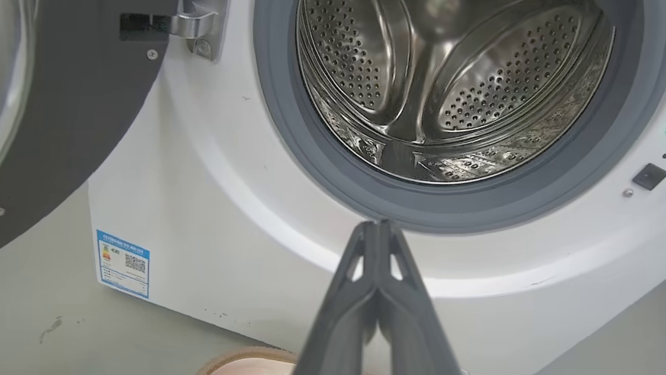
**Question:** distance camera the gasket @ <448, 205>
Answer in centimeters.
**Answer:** Around 40.2 centimeters

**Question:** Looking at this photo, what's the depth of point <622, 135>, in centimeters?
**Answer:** Around 29.7 centimeters

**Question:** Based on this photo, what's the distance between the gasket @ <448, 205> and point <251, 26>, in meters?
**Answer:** Around 0.257 meters

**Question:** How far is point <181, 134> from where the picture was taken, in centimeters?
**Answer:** Around 38.0 centimeters

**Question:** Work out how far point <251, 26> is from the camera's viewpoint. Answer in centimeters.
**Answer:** Around 33.1 centimeters

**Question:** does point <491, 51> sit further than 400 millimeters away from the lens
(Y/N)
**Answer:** Y

